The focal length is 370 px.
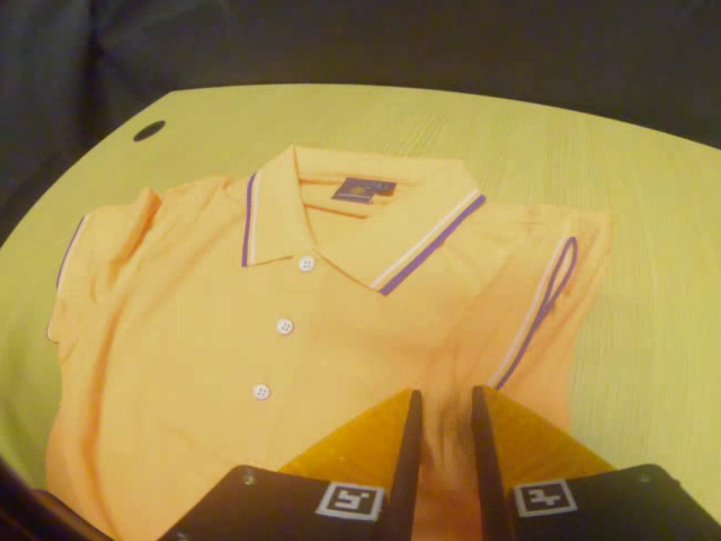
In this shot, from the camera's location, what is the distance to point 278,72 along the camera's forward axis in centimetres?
44.2

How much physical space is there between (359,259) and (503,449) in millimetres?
146

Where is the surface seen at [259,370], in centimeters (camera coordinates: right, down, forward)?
(-5.6, 6.0, 18.0)

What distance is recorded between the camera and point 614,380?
138 millimetres

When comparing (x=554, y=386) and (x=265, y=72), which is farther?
(x=265, y=72)

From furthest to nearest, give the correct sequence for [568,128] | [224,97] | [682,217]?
[224,97]
[568,128]
[682,217]

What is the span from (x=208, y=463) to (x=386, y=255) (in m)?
0.172

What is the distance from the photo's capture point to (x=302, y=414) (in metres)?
0.161

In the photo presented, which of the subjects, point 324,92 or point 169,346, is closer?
point 169,346

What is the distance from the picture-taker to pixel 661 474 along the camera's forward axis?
0.053 meters

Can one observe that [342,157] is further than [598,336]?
Yes

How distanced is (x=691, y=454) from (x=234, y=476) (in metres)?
0.198

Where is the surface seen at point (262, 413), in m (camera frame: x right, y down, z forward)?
(-0.053, 0.081, 0.164)

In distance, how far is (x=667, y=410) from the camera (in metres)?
0.118

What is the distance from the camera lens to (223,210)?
247mm

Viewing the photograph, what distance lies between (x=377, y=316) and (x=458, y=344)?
4.7 centimetres

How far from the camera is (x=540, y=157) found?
26.6 centimetres

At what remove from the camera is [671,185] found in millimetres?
216

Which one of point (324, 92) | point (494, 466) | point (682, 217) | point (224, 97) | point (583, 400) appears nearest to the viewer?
point (494, 466)

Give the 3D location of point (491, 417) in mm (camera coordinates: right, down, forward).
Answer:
(45, 64, 118)

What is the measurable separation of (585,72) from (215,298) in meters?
0.418

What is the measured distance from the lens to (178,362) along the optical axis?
7.41 inches

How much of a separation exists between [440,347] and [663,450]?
0.134 m
